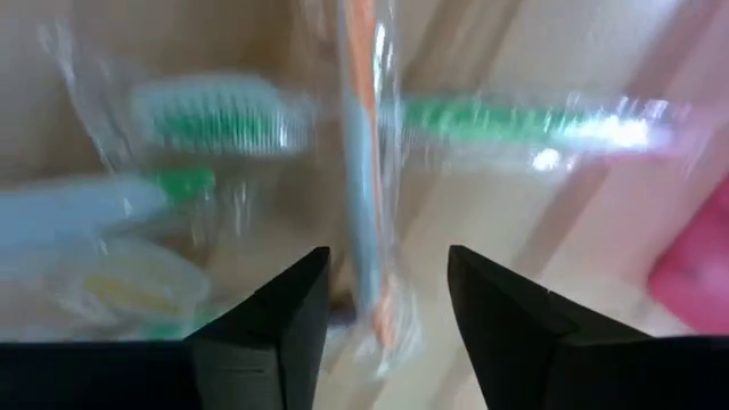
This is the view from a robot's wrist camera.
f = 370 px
(1) Order pixel column 444, row 90 and pixel column 622, row 262 by distance to the camera: which is closest?
Solution: pixel column 444, row 90
(2) Which one's nearer, pixel column 478, row 154 or pixel column 693, row 204?
Solution: pixel column 478, row 154
(3) Can you tell how far pixel column 452, row 236 is from the camera?
Solution: 13.3 cm
(4) Say the depth of pixel column 259, row 35.
Solution: 8.7 cm
